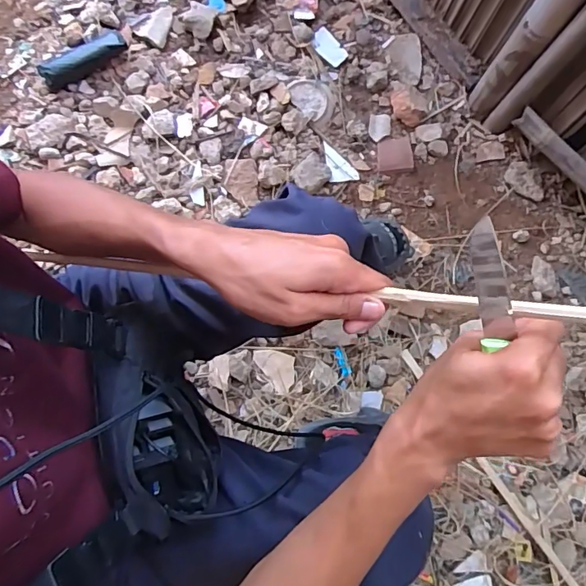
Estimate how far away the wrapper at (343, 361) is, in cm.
102.1
